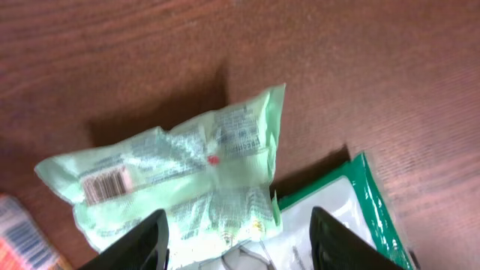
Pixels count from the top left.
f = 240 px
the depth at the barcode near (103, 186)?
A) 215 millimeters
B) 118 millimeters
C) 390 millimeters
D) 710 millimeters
B
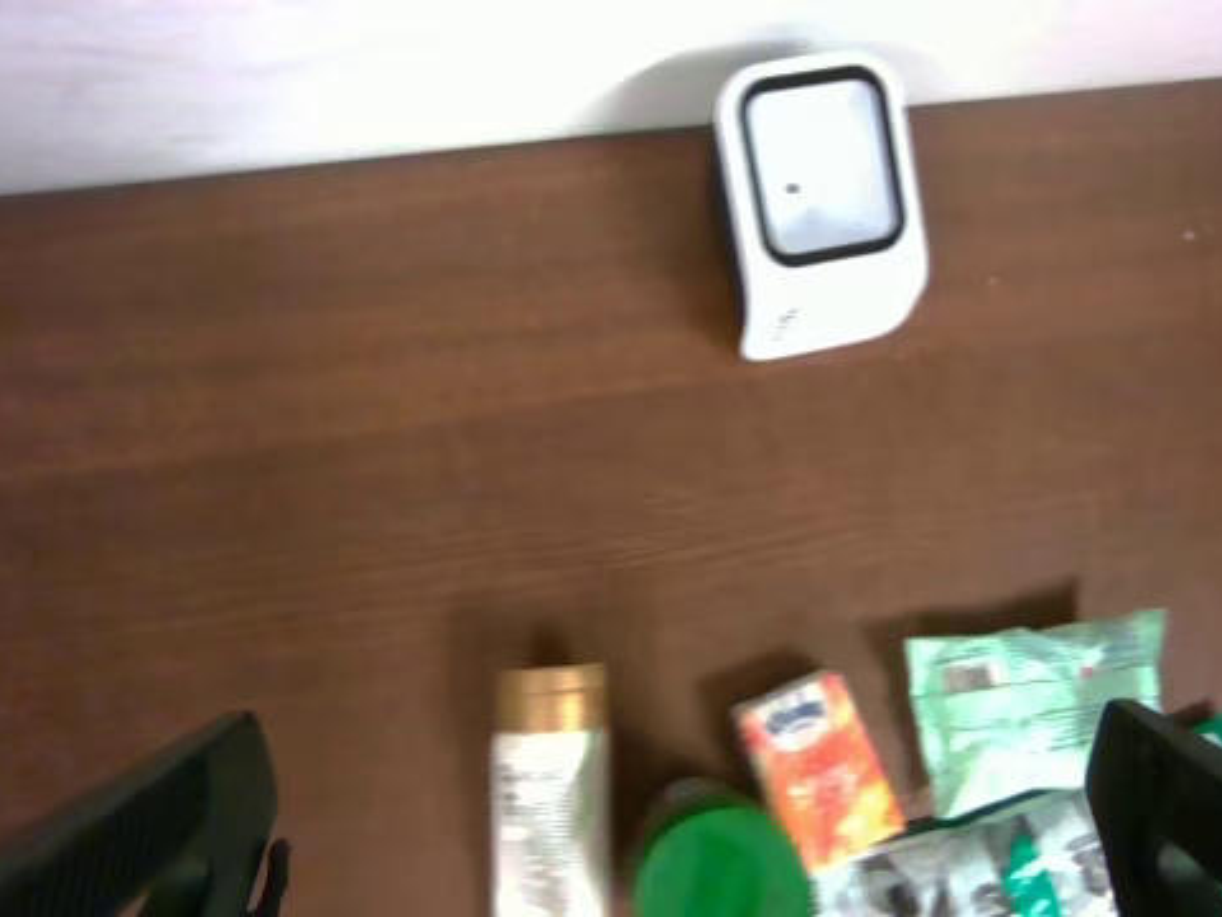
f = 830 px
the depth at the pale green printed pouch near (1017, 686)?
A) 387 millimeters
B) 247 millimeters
A
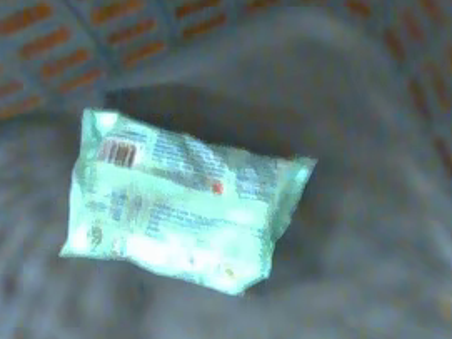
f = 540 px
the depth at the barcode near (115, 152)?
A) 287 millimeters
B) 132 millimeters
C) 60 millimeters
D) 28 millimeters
A
